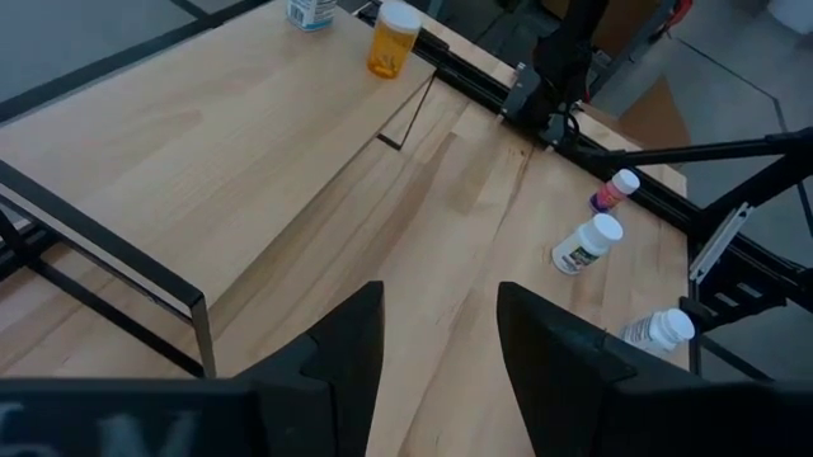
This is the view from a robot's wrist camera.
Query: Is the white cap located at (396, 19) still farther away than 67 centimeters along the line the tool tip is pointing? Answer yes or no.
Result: No.
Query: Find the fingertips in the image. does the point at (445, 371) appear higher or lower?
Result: Lower.
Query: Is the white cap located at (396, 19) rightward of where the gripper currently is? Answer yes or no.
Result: No.
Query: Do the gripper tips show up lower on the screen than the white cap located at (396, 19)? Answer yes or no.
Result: Yes.
